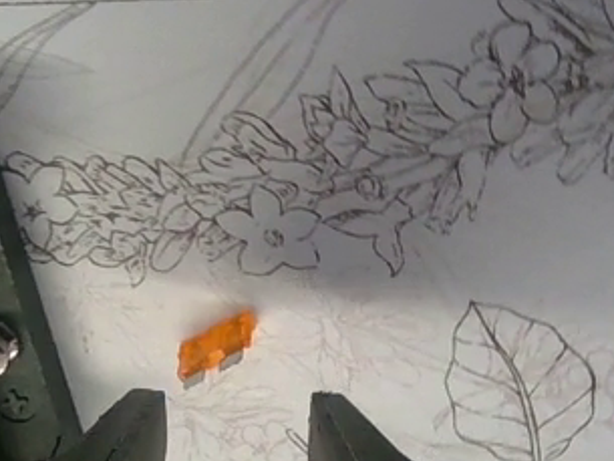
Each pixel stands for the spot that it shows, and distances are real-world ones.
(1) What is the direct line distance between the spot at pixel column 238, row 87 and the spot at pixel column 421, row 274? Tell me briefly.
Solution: Estimated: 0.056 m.
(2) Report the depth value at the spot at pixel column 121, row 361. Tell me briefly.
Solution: Maybe 0.179 m.
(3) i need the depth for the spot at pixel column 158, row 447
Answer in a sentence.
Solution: The camera is 0.131 m from the spot at pixel column 158, row 447.
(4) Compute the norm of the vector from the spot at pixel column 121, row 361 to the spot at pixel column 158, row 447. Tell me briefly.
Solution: Close to 0.052 m.
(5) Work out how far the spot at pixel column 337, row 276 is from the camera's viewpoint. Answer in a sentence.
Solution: I'd estimate 0.173 m.
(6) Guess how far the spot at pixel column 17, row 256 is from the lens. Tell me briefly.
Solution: 0.164 m from the camera.
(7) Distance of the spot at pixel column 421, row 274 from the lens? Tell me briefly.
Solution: Roughly 0.173 m.
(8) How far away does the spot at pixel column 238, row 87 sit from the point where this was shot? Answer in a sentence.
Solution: I'd estimate 0.160 m.
